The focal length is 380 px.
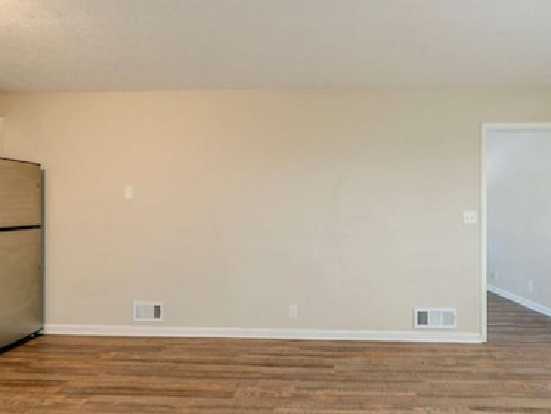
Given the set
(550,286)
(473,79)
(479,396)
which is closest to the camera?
(479,396)

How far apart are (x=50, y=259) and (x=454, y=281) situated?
4.04 m

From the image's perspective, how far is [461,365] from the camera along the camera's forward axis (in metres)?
2.89

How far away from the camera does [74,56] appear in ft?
10.5

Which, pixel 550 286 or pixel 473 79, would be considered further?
pixel 550 286

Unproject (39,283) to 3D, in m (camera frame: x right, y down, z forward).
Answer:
(-2.30, 0.77, 3.90)

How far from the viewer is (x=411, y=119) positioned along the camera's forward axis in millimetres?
3681

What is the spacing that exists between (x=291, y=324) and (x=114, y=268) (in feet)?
6.14

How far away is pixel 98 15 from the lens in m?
2.55

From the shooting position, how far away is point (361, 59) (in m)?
3.05

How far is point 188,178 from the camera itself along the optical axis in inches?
154

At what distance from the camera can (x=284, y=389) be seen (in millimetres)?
2562

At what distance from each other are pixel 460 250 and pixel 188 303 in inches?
108

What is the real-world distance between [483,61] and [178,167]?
289cm

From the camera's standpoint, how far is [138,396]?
252 cm

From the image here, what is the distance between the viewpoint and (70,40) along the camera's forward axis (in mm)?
2920

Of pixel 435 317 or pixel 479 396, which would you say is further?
pixel 435 317

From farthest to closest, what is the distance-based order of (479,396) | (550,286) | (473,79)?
(550,286)
(473,79)
(479,396)

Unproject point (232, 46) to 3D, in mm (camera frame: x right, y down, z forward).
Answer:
(-296, -1156, 2917)

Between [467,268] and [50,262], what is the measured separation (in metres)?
4.15

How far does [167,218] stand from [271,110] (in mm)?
1491

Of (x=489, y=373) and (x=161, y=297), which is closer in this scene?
(x=489, y=373)

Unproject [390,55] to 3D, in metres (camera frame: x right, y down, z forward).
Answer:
(0.90, -1.15, 2.95)
